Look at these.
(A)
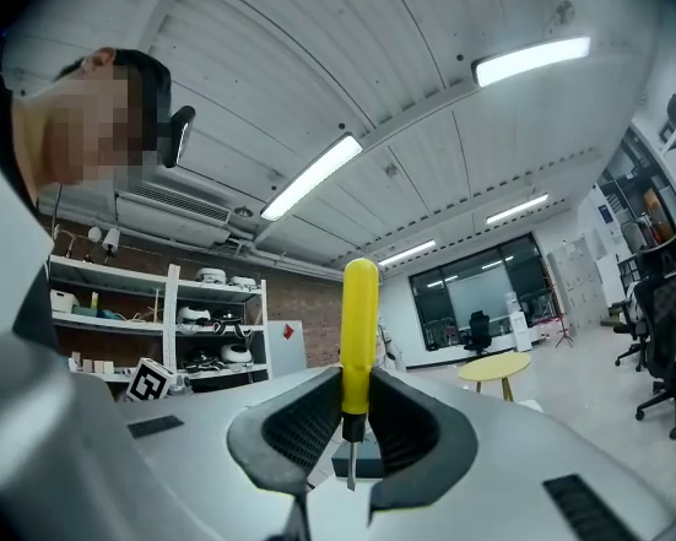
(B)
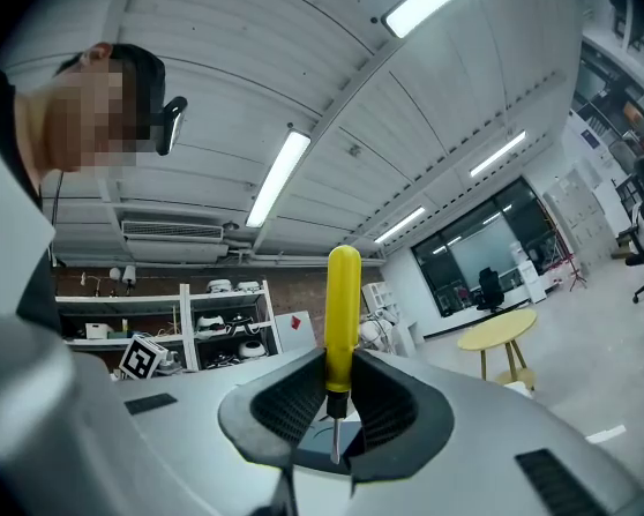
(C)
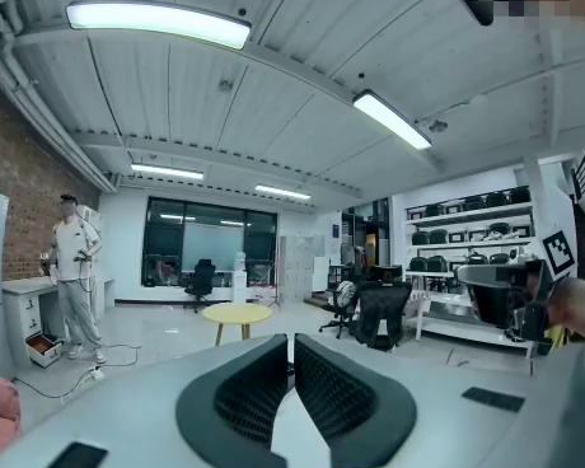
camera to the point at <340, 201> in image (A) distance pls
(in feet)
The camera is 8.3ft from the point at <340, 201> in image (A).
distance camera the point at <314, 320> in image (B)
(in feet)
It's 10.9ft away.
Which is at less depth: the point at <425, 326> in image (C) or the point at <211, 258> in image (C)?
The point at <425, 326> in image (C) sits closer.
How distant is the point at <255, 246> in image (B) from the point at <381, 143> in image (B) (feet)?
Somewhere around 7.9ft.
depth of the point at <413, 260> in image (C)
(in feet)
Estimated at 9.9ft.
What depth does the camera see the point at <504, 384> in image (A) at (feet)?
Roughly 3.1ft from the viewpoint.
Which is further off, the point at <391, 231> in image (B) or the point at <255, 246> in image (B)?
The farther one is the point at <391, 231> in image (B).
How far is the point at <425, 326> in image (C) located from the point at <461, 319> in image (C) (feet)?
That's roughly 2.3ft.
